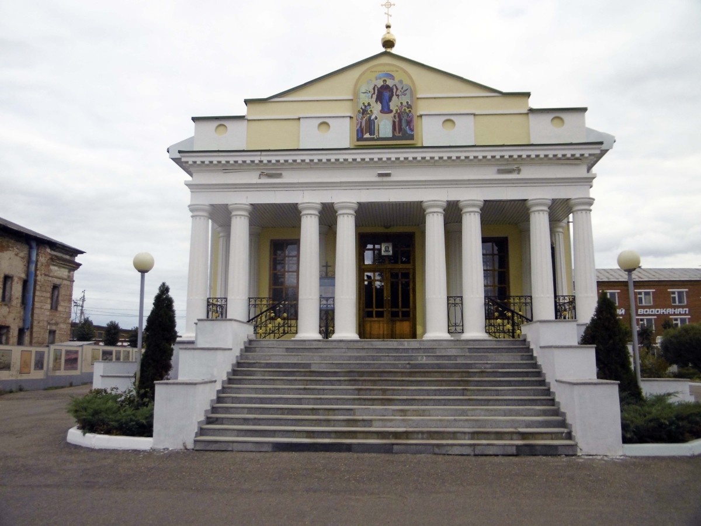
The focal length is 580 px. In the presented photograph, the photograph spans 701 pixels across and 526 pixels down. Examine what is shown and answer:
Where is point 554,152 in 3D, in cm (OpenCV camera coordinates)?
(508, -274, 1432)

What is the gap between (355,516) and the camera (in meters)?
5.82

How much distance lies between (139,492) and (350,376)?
5.07m

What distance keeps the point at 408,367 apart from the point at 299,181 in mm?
5757

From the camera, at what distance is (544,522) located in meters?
5.64

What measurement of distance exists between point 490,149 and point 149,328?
355 inches

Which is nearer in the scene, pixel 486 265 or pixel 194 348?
pixel 194 348

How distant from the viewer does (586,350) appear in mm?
9938

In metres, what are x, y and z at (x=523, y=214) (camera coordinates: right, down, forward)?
(4.82, -1.35, 16.08)

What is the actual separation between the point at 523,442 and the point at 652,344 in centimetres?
4225

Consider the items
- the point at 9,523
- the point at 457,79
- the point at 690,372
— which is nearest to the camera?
the point at 9,523

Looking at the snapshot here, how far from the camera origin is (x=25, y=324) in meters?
27.9

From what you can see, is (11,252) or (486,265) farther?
(11,252)

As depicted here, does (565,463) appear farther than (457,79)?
No

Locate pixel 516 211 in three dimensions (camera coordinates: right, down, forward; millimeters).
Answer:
(4567, -1405, 15820)

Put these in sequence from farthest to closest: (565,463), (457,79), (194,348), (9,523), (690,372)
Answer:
(690,372) → (457,79) → (194,348) → (565,463) → (9,523)

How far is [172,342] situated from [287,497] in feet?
18.6

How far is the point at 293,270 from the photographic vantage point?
17219 mm

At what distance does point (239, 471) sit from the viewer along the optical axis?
7602 mm

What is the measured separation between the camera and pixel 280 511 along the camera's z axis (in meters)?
5.95

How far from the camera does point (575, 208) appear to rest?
14352mm

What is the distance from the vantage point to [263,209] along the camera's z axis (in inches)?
608

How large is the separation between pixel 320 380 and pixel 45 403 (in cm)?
1100
